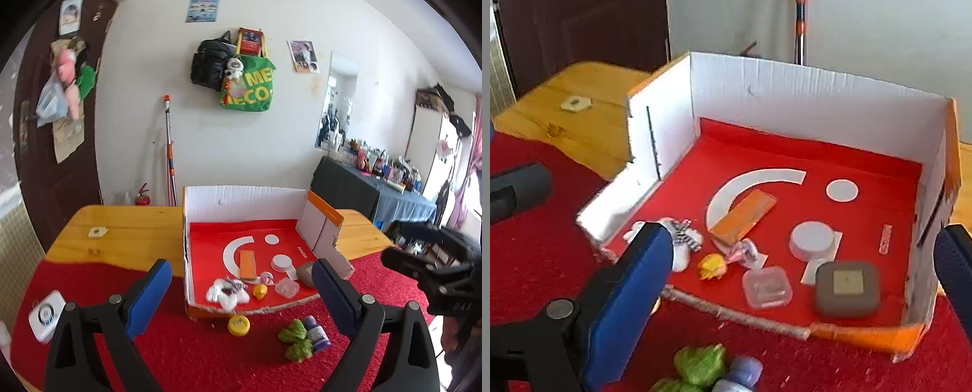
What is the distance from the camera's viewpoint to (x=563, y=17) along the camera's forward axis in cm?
115.0

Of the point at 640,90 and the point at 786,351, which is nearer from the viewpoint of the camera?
the point at 786,351

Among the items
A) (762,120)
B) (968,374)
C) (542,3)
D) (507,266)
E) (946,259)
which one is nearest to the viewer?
(946,259)

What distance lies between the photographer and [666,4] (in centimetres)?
157.0

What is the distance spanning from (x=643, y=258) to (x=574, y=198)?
0.329 m

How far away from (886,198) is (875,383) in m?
0.191

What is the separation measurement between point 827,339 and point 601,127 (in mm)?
390

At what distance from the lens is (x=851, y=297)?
26.8 cm

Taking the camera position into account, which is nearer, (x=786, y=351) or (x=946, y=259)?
(x=946, y=259)

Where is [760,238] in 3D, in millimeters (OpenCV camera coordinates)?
(26, 38, 348)

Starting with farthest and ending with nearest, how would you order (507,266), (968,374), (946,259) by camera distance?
(507,266)
(968,374)
(946,259)

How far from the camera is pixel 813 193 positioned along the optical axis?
38.6cm

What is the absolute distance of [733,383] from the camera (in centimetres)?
23.3

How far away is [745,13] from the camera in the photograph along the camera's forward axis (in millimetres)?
1402

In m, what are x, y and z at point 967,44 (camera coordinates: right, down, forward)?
(0.760, -0.474, 1.021)

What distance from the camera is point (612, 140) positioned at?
1.582ft

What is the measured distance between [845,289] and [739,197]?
0.152 m

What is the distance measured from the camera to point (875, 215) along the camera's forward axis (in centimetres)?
35.3

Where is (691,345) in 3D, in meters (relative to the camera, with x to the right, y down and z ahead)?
(-0.033, 0.113, 0.278)

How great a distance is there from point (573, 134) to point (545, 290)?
0.248 meters

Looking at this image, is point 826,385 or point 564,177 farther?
point 564,177

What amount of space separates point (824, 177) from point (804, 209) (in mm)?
51

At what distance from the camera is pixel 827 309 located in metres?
0.269
